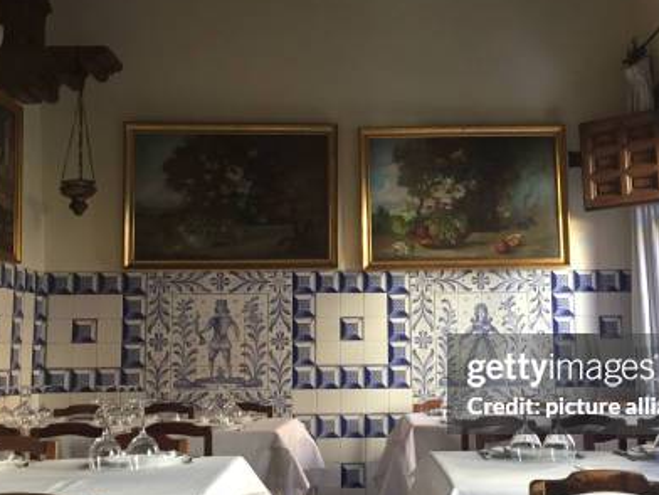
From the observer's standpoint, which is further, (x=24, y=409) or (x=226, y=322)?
(x=226, y=322)

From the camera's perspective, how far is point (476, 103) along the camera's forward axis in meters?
7.07

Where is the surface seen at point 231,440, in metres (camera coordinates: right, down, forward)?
(-0.58, 1.14, 5.01)

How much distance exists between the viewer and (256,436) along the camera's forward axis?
16.6 ft

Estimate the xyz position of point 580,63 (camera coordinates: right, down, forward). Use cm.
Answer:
(214, -157, 711)

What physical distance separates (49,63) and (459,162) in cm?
329

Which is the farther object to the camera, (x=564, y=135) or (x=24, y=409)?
(x=564, y=135)

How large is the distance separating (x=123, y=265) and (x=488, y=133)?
316 centimetres

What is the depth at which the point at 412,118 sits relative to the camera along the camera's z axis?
7043 mm

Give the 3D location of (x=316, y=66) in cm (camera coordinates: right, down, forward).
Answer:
(-10, -152, 712)

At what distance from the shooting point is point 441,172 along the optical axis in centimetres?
691

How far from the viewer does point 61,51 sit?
21.5 ft

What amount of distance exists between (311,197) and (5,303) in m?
2.46

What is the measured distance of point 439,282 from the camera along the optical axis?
6845 millimetres

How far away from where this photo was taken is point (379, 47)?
713 centimetres

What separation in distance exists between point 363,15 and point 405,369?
2.99 meters

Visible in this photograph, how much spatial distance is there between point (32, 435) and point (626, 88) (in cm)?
529

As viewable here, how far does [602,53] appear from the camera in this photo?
7.12 meters

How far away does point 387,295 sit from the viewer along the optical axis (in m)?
6.83

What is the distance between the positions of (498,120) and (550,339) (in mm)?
1867
